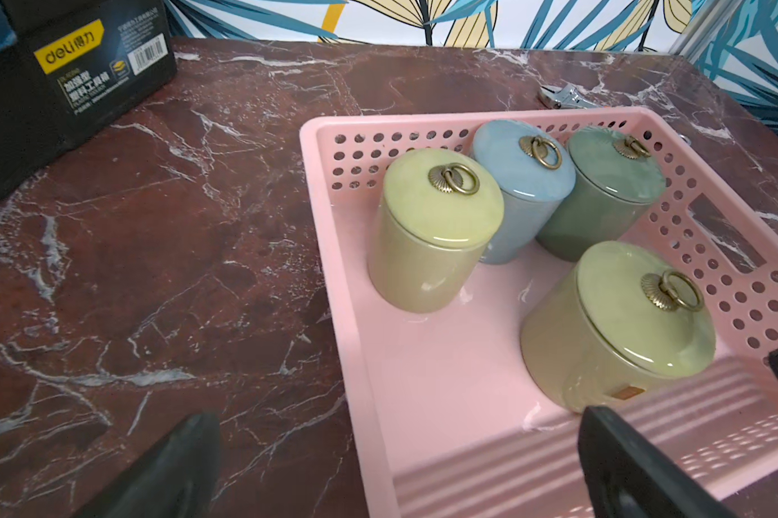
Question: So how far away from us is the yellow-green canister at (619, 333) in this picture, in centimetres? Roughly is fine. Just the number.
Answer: 20

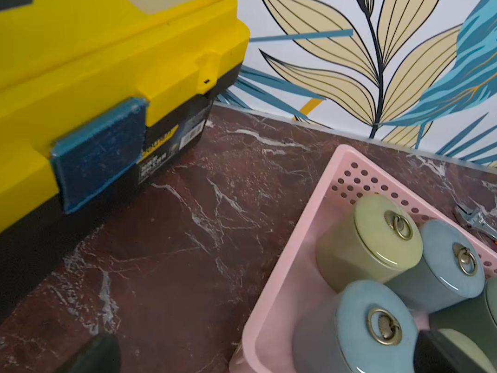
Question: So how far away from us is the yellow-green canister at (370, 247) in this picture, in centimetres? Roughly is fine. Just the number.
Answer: 29

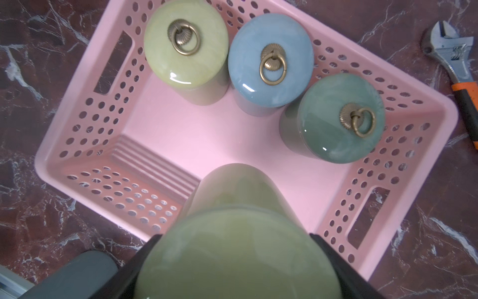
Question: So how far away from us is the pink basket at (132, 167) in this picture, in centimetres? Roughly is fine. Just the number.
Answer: 25

